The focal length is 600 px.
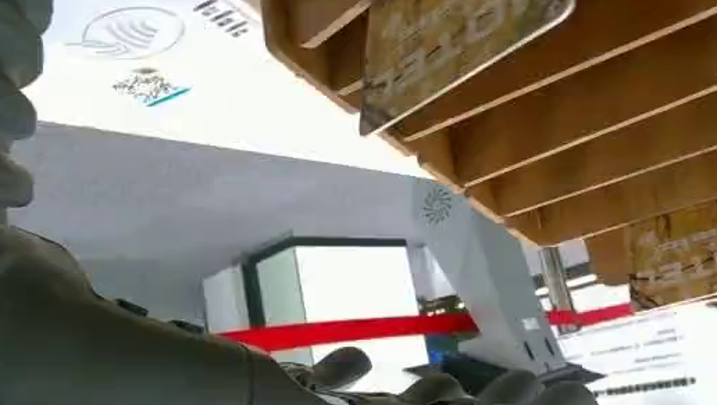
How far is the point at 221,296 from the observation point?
415.3 cm

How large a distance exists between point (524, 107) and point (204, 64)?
0.409 ft

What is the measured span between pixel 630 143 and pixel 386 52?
97mm

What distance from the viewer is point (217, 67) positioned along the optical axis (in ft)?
0.813

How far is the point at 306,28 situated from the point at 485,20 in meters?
0.066

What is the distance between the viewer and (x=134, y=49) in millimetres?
228

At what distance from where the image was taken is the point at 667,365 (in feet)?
21.573

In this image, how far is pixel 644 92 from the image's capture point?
166mm

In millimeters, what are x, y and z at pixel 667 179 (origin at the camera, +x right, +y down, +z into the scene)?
(111, -9, 204)

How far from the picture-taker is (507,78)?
0.169 meters

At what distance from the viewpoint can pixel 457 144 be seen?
213 mm

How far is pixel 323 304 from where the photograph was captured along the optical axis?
3529 mm

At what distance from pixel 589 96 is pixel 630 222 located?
0.062 metres

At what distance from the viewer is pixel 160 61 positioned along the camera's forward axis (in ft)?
0.780

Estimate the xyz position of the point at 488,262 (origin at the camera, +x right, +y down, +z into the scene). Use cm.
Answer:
(31.9, 14.8, 144.1)

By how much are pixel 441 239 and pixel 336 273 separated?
2194mm

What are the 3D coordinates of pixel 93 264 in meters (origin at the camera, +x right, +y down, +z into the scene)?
(-1.415, 0.341, 3.444)
